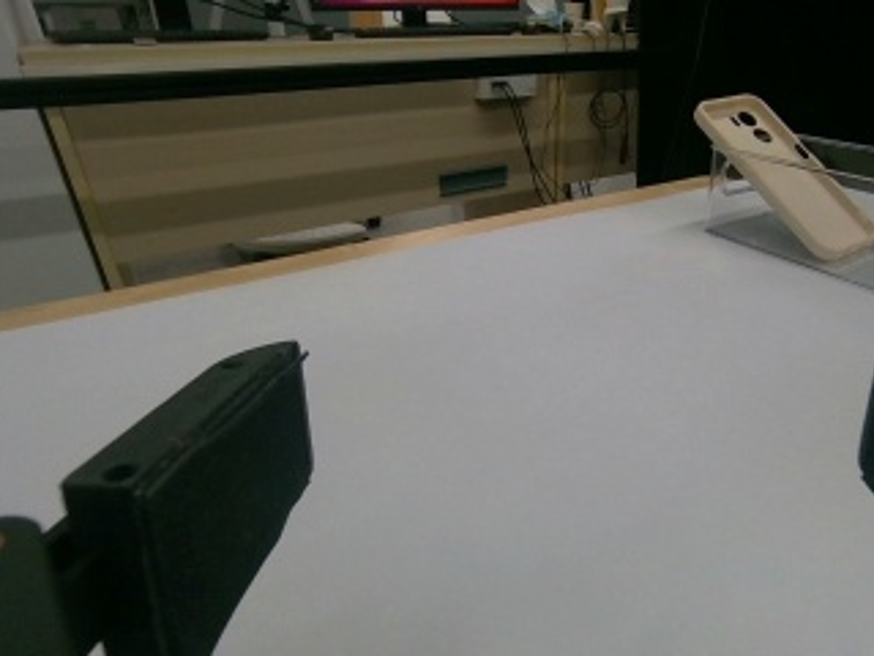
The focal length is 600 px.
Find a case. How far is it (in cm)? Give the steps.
Position in the image: (782, 173)
Endpoints: (712, 98), (858, 250)
Size in pixels = sqrt((858 - 712)**2 + (250 - 98)**2) = 211 px
Real size ~ 17.1 cm
Depth = focal length * real size / size in pixels = 600 * 17.1 / 211 = 48.6 cm
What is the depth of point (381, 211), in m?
1.55
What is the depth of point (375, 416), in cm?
28.0
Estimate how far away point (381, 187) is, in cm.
152.9
